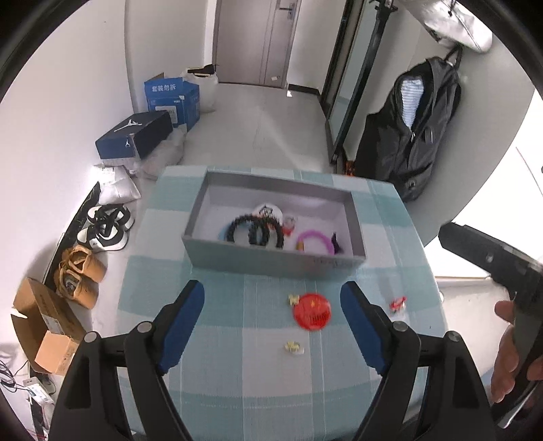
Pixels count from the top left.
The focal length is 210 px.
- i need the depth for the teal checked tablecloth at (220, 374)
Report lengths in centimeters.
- 16.4 cm.
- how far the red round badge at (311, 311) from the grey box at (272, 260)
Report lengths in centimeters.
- 7.3 cm.
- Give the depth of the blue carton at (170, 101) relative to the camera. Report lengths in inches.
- 37.8 in.
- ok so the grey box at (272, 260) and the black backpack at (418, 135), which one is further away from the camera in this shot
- The black backpack.
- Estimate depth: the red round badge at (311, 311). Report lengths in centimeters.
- 21.0 cm.
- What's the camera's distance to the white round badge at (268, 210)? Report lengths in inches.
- 10.6 in.
